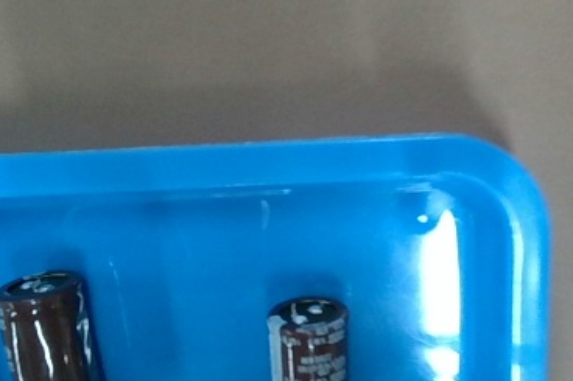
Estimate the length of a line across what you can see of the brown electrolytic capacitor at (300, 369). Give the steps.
True span ≈ 2.7 cm
Opposite edges: (273, 369), (348, 369)
Span in pixels = 348 - 273 = 75 px
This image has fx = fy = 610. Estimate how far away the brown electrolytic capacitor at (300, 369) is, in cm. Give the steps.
Depth = focal length * true span / span in pixels = 610 * 2.7 / 75 = 22.0 cm
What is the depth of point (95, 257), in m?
0.236
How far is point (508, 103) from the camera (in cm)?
22.4
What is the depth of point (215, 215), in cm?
23.2
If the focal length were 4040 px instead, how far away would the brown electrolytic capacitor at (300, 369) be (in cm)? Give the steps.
Depth = focal length * true span / span in pixels = 4040 * 2.7 / 75 = 145.4 cm
